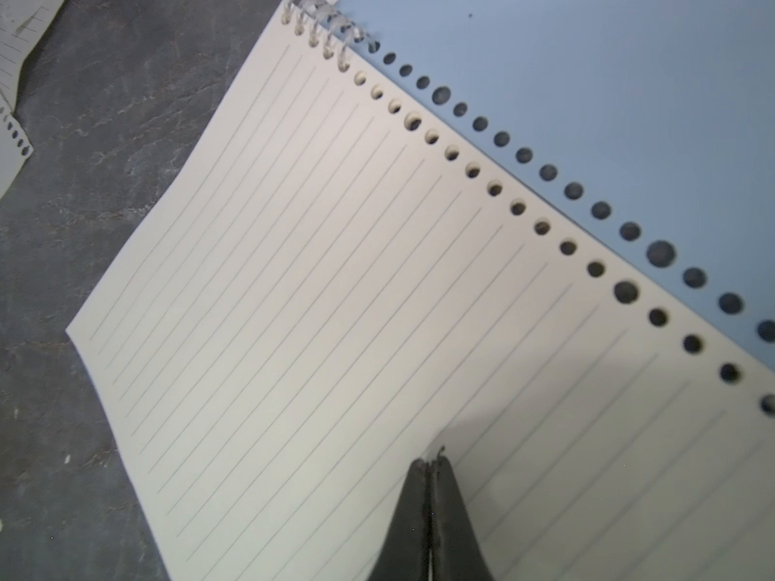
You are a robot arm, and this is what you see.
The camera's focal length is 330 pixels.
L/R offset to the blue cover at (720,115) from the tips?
Right by 2.9 inches.

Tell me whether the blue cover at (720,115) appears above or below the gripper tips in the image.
Above.

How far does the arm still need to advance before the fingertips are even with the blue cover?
1.2 inches.

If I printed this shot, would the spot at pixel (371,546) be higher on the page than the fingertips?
No.

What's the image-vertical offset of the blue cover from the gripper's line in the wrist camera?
Up by 3.5 inches.

